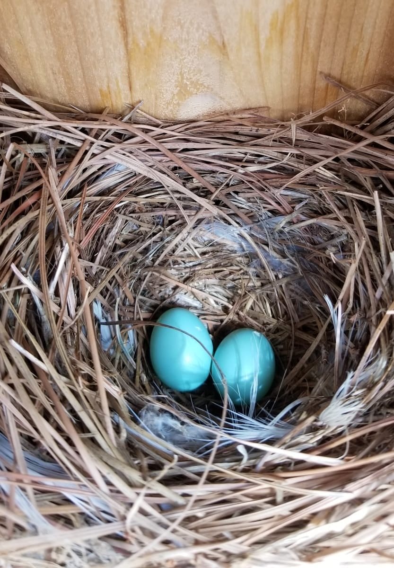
the turquoise egg at pixel (181, 350) measured width (millimetres): 15
